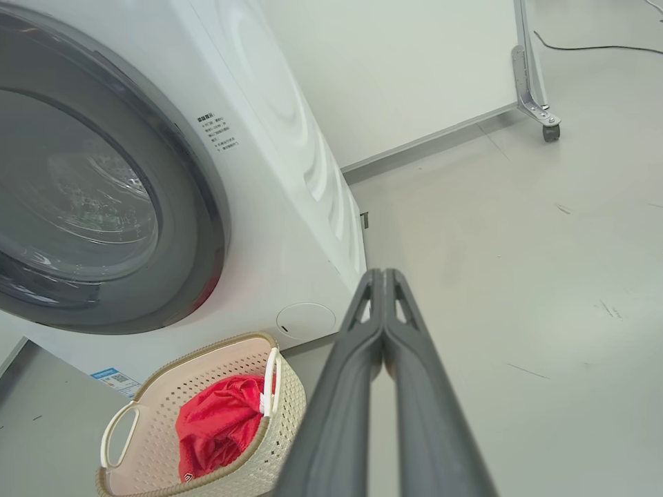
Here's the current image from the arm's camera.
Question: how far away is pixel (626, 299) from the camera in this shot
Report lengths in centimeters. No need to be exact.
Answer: 48 centimeters

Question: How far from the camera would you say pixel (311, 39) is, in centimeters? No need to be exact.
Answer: 91 centimeters

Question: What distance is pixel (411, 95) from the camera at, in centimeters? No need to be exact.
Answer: 100 centimeters

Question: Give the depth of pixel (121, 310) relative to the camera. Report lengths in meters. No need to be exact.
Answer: 0.53 meters

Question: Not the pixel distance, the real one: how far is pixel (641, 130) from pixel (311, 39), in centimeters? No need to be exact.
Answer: 87 centimeters

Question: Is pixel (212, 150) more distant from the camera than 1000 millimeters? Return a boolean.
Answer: False

